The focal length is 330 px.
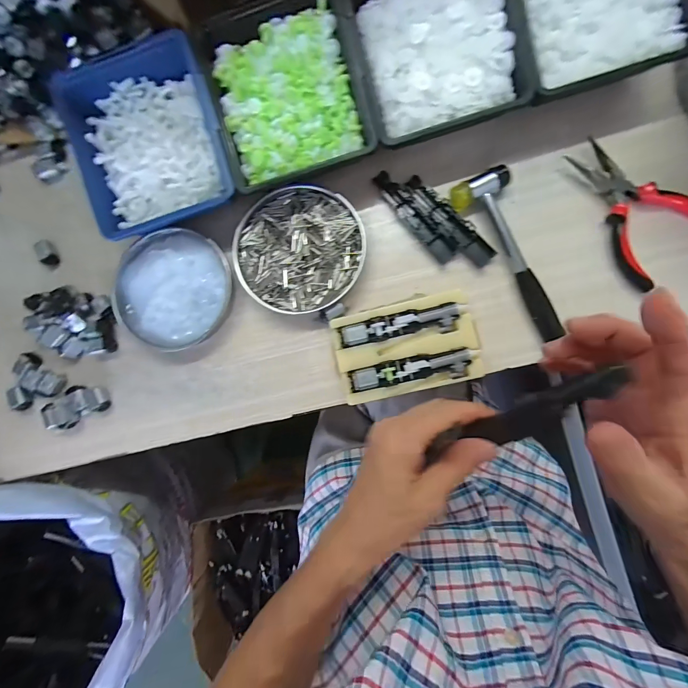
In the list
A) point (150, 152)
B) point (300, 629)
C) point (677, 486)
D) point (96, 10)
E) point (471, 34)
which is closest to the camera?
point (677, 486)

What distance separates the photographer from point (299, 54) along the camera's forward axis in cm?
32.0

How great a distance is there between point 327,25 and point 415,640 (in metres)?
0.524

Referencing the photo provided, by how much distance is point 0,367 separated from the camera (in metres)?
0.417

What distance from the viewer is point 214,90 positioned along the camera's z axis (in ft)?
1.061

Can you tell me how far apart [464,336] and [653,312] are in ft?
0.513

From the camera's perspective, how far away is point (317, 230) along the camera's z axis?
13.78 inches

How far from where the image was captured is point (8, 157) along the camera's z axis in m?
0.414

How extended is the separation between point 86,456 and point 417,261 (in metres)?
0.440

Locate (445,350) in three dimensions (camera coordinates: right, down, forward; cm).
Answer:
(10.1, 0.6, 33.2)

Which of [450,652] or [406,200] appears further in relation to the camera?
[406,200]

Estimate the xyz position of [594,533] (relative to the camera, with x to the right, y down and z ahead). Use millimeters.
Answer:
(300, 227, 401)

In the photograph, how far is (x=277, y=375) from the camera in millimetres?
362

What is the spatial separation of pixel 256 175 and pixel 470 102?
0.217 metres

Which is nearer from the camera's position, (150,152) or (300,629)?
(300,629)

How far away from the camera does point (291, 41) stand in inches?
12.63

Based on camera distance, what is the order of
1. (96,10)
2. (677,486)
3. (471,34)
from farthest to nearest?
(96,10) > (471,34) > (677,486)

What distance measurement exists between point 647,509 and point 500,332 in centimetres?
18.5

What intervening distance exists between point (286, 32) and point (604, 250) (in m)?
0.380

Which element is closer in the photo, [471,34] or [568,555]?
[471,34]

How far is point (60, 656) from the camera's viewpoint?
40.0 centimetres

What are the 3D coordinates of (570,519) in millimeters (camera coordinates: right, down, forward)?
(247, 191, 364)

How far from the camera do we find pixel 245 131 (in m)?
0.330
